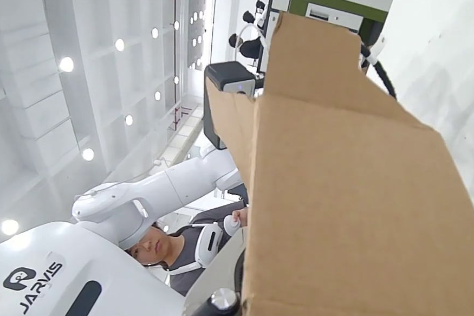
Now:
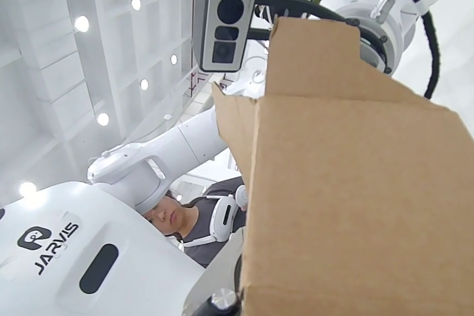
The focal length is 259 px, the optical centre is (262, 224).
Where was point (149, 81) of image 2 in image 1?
[134, 116]
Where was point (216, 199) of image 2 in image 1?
[201, 227]
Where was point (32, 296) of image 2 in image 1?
out of view
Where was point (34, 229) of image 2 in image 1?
[19, 270]
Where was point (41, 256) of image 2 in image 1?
[26, 296]
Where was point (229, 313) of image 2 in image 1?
on the gripper
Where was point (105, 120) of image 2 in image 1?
[90, 155]
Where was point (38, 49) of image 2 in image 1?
[22, 89]
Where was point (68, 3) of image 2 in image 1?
[53, 45]
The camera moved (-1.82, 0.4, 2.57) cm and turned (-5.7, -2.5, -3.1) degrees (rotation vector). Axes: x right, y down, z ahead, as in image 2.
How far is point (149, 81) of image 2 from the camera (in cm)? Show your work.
Match in image 1: (134, 116)
Lens distortion: small
Without the rotation = (134, 116) rotated by (5.7, 2.5, 3.1) degrees = (149, 80)
Disparity in y = 80 - 81 = -1 px, too small to triangulate
Estimated depth ~ 566.9 cm
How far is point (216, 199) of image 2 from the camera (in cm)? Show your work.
Match in image 1: (201, 227)
Lens distortion: small
Without the rotation = (201, 227) rotated by (5.7, 2.5, 3.1) degrees = (213, 198)
Disparity in x = 213 - 216 = -3 px, too small to triangulate
Estimated depth ~ 93.1 cm
